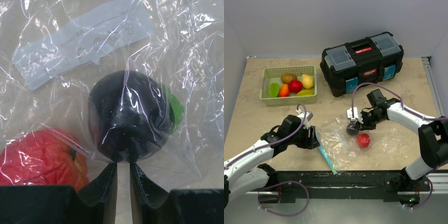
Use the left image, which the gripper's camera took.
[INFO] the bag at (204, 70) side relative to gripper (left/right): right
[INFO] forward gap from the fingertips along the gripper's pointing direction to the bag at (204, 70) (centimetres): 7.9
